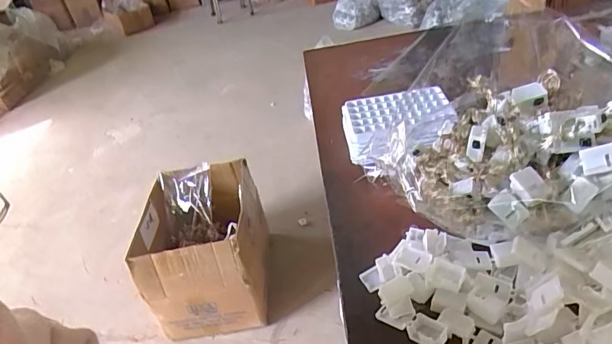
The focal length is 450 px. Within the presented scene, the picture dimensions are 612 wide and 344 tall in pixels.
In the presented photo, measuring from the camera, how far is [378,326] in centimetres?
35.2

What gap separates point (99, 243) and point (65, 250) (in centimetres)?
14.0

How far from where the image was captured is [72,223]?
179.5 centimetres

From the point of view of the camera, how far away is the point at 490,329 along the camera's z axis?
12.87 inches

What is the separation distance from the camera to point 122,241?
1.64m

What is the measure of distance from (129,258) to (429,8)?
67.14 inches

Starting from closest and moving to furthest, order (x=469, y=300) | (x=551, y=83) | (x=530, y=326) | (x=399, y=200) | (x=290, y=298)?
1. (x=530, y=326)
2. (x=469, y=300)
3. (x=551, y=83)
4. (x=399, y=200)
5. (x=290, y=298)

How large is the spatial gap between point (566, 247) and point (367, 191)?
19.9cm

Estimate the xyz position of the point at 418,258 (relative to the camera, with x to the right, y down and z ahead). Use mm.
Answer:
(93, 71, 366)

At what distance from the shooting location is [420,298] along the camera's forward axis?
1.175 feet

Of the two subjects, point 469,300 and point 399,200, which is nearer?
point 469,300

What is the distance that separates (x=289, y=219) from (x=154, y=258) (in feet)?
2.02

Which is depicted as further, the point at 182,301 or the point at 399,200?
the point at 182,301

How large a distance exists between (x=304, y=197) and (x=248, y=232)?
514 mm

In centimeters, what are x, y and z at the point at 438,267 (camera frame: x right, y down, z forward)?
(10.5, 7.6, 35.4)

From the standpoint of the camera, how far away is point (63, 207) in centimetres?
190.2

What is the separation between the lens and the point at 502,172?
351 mm

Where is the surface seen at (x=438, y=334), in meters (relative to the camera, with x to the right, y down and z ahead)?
(0.096, 0.118, 0.323)

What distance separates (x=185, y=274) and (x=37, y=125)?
77.79 inches

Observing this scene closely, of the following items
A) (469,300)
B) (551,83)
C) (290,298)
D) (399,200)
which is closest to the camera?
(469,300)

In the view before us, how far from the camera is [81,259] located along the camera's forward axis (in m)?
1.62

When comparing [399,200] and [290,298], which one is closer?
[399,200]

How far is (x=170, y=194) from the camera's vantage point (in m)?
1.33
